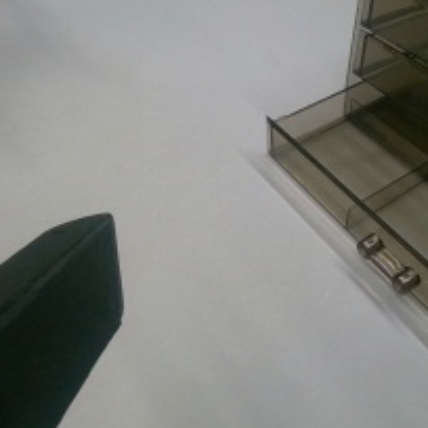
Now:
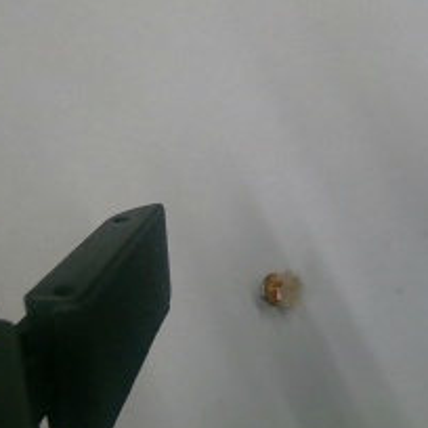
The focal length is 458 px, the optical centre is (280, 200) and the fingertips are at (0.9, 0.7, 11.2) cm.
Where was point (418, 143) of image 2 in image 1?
[327, 367]
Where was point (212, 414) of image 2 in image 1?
out of view
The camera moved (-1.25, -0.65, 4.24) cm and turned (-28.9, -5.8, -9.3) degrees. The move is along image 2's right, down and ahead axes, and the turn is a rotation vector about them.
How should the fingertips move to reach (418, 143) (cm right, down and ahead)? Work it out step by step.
In image 1: (327, 367)
Lens distortion: small
With the camera's turn undone = (327, 367) rotated by (28.9, 5.8, 9.3) degrees = (363, 139)
Shift in x = 363 - 418 = -55 px
Pixels from centre = 363 - 280 = 83 px
Depth = (focal length * move right - pixels from centre * move ahead) / shift = (458 * (-1.25) - 83 * 4.24) / (-55) = (-572.5 - 351.92) / (-55) = -924.42 / (-55) = 16.8 cm
Right of the camera = (x - centre x) * depth / focal length = (418 - 280) * 16.8 / 458 = 5.1 cm
Down from the camera = (y - centre y) * depth / focal length = (143 - 200) * 16.8 / 458 = -2.1 cm
Offset = (right, down, depth) - fingertips = (5.1, -2.1, 16.8) - (0.9, 0.7, 11.2) = (4.2, -2.8, 5.6) cm
Is that point where the fingertips would close? no
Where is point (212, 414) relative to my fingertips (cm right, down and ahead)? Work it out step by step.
In image 1: out of view, so can't triangulate
Depth by eye: about 14.5 cm
Right of the camera = (x - centre x) * depth / focal length = (212 - 280) * 14.5 / 458 = -2.2 cm
Down from the camera = (y - centre y) * depth / focal length = (414 - 200) * 14.5 / 458 = 6.8 cm
Offset = (right, down, depth) - fingertips = (-2.2, 6.8, 14.5) - (0.9, 0.7, 11.2) = (-3.1, 6.1, 3.3) cm
Is that point where the fingertips would close? no
